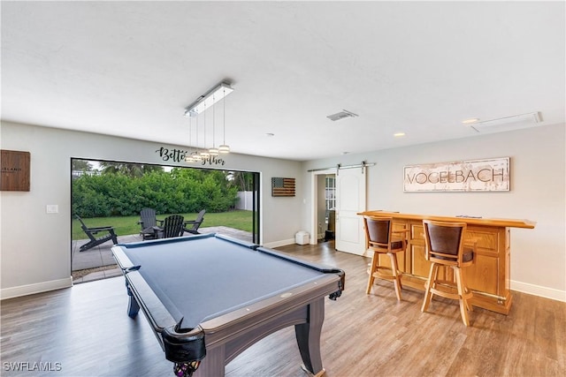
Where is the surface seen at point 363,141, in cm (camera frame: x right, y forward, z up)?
(142, 424, 83)

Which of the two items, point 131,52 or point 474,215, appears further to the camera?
point 474,215

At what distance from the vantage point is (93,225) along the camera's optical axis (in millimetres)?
5938

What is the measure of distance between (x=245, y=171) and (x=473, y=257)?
4.38 m

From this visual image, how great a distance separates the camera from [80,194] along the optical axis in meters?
5.89

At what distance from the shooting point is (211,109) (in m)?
2.68

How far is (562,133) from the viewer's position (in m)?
3.15

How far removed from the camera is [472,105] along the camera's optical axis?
8.26ft

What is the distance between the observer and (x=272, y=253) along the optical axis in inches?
98.0

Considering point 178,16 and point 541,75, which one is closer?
point 178,16

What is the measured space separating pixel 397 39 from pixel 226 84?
1304mm

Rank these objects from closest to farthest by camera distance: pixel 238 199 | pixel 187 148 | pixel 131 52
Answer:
pixel 131 52, pixel 187 148, pixel 238 199

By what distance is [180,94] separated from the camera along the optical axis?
2270 millimetres

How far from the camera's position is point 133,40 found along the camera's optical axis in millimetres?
1462

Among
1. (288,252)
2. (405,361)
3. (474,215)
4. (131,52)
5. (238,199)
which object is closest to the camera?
(131,52)

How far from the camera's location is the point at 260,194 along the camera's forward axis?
5875mm

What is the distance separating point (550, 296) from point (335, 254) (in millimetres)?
3271

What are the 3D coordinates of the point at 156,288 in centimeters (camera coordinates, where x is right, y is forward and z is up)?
(-89, 166, -70)

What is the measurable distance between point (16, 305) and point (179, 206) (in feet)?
14.9

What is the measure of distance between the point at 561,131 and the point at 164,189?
827cm

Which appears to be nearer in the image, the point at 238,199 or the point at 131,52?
the point at 131,52

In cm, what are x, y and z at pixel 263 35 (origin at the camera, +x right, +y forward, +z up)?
(-12, 143, 92)

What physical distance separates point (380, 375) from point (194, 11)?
8.83ft
